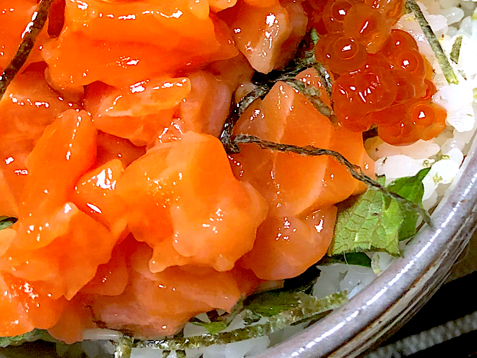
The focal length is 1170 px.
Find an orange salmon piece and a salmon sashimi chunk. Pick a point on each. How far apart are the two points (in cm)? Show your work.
Orange salmon piece: pixel (134, 38), depth ≈ 22.3 cm
Salmon sashimi chunk: pixel (47, 233), depth ≈ 21.4 cm
Difference in the image plane ≈ 3.8 cm
Depth difference = 22.3 − 21.4 = 0.9 cm
Total distance = √(difference in the image plane² + depth difference²) = √(3.8² + 0.9²) = 3.9 cm
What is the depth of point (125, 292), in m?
0.227
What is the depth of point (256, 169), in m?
0.232
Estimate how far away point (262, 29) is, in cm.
23.3
